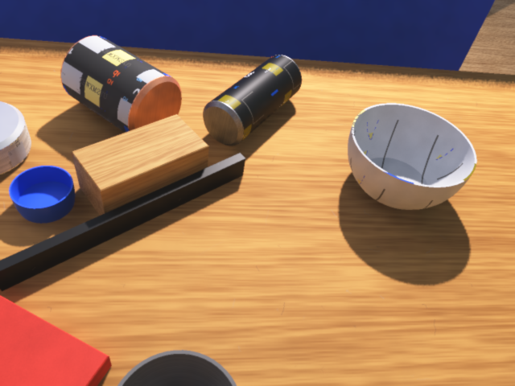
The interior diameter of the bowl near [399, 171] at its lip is 119 millimetres.
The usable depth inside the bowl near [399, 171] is 56 millimetres.
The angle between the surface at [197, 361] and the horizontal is 84 deg.
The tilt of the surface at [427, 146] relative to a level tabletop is 65 deg.
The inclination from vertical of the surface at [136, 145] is 90 deg.
